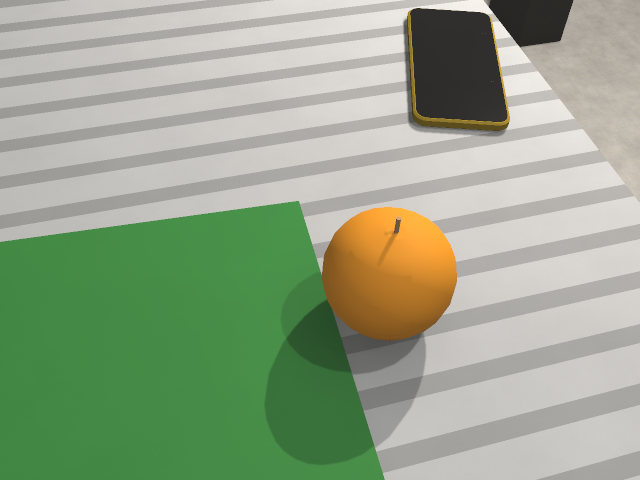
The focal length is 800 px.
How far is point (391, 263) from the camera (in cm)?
40.8
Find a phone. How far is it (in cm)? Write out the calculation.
Location: (455, 70)
Edges: (410, 72), (500, 67)
Size in the image = √((500 - 410)² + (72 - 67)²) = 90 px
Real size ≈ 7.2 cm
Distance from the camera = focal length × real size / size in the image = 800 × 7.2 / 90 = 64.0 cm
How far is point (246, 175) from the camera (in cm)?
54.2
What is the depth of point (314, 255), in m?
0.495
